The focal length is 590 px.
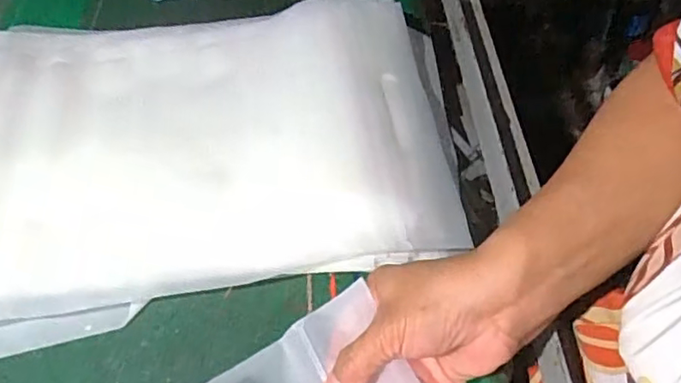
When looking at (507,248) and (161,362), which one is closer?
(507,248)

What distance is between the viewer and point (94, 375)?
1.271 ft

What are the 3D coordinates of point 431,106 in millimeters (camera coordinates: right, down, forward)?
(76, -71, 487)

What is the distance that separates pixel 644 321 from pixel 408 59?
292mm

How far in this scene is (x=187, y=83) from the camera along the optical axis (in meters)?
0.505

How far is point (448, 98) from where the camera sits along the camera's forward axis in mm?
516

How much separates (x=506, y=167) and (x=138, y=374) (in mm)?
289

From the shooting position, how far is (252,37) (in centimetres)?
52.2

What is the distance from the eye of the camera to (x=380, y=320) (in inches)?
13.10

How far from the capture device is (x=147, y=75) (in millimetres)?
516

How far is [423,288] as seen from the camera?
1.079 ft

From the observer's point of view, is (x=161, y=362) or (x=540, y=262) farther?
(x=161, y=362)

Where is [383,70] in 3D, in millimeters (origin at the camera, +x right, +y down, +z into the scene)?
(36, -101, 485)

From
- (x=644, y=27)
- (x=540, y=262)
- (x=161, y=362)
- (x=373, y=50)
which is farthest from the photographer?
(x=644, y=27)

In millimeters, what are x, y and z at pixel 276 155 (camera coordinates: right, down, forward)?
(-50, -28, 453)

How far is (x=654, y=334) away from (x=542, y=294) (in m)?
0.056

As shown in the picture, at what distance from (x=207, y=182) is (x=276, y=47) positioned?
0.138 metres

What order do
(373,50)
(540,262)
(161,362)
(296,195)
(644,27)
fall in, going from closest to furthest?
(540,262) → (161,362) → (296,195) → (373,50) → (644,27)

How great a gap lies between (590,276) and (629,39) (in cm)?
155.0

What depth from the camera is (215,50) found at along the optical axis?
521mm

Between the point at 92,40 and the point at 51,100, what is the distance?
0.253 feet

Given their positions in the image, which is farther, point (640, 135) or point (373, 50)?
point (373, 50)

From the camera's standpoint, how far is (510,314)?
1.049 ft
